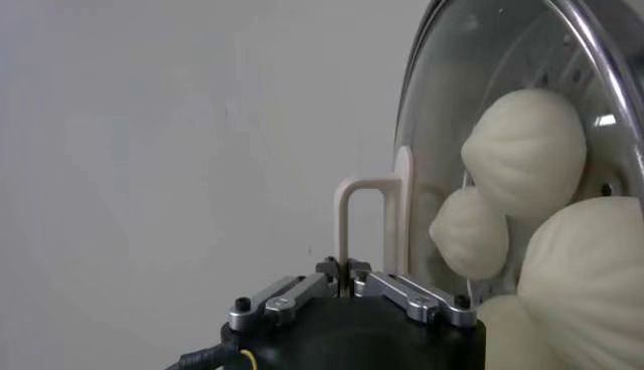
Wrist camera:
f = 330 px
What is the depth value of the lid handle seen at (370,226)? 53.8 cm
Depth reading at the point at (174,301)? 52.8 cm
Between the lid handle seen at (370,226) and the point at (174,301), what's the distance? 33.8 cm
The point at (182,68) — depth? 52.5 cm
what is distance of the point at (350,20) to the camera 53.2 cm
